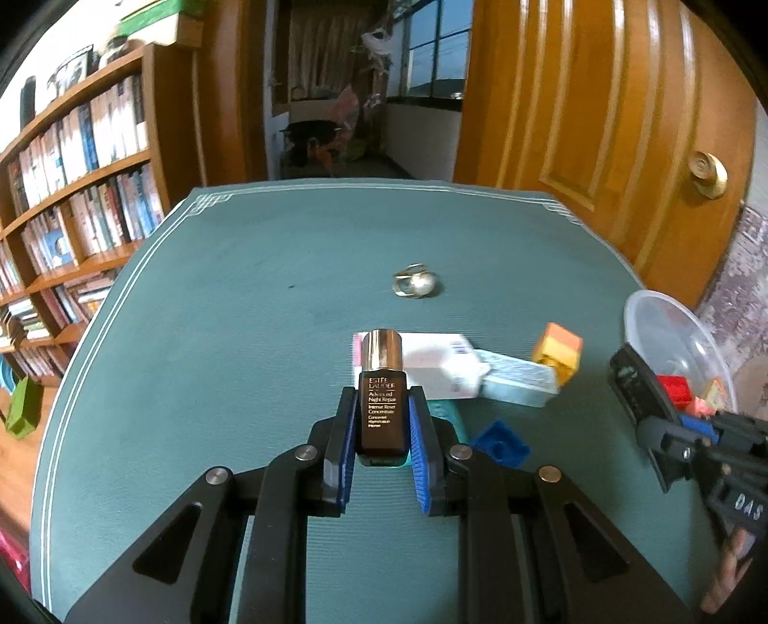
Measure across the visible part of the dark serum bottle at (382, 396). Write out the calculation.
Real size: about 1.9 cm
Opposite edges: (359, 396), (408, 398)
Size in pixels = sqrt((408 - 359)^2 + (398 - 396)^2) = 49 px
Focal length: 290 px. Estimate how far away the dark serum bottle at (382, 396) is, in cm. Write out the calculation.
Distance = focal length * real size / size in pixels = 290 * 1.9 / 49 = 11.2 cm
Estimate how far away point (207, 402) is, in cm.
17.5
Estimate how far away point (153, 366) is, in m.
0.189
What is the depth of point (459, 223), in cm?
38.1
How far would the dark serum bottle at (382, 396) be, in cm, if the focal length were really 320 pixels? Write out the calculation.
Distance = focal length * real size / size in pixels = 320 * 1.9 / 49 = 12.4 cm
